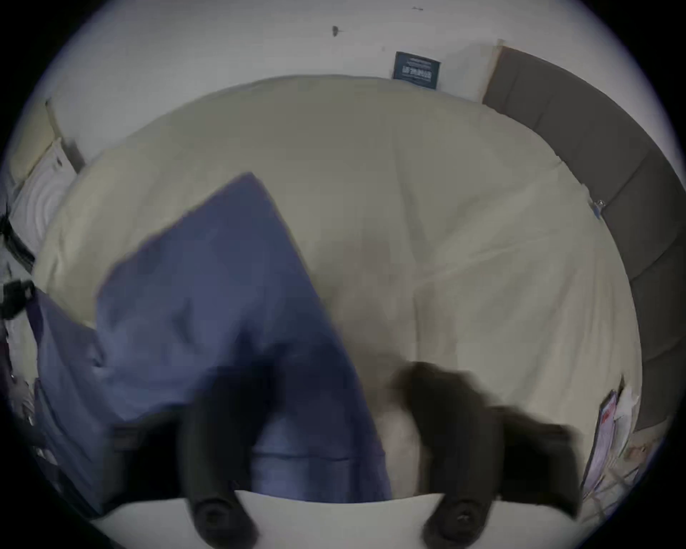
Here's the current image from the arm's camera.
- depth reading for the point at (176, 192): 6.5 inches
- depth reading for the point at (399, 258): 4.8 inches
- depth reading for the point at (462, 221): 5.3 inches
- depth reading for the point at (382, 202): 5.6 inches
- depth reading for the point at (411, 240): 5.1 inches
